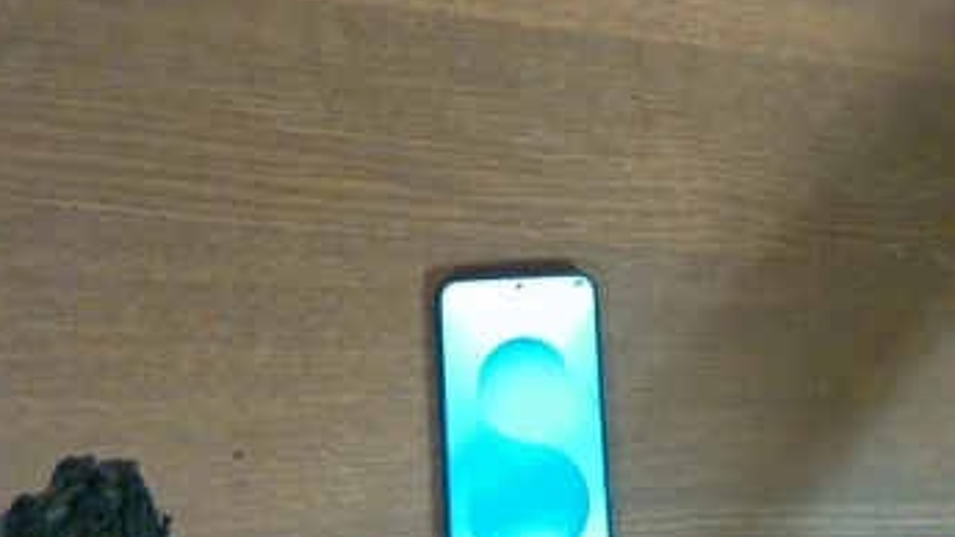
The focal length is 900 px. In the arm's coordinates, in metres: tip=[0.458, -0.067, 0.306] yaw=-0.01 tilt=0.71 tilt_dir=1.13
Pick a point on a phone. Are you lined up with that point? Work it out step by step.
Phone: pixel (521, 369)
Where the gripper would land if lowered vertically: (335, 391)
Gap right in the picture ≈ 0.081 m
Gap up in the picture ≈ 0.010 m
Picture right, in the arm's axes = (cos(yaw), sin(yaw)) = (cos(-0.01), sin(-0.01)) = (1.000, -0.010)
Picture up, in the arm's axes = (-sin(yaw), cos(yaw)) = (0.010, 1.000)
Move = gap right × picture right + gap up × picture up = 0.081 × (1.000, -0.010) + 0.010 × (0.010, 1.000) = (0.081, 0.009) m
Goal = tip + move = (0.458, -0.067) + (0.081, 0.009) = (0.539, -0.058) m
Distance to move = √(0.081² + 0.009²) = 0.081 m
Lined up (within 0.02 m)? 0.081 ≥ 0.02, so no
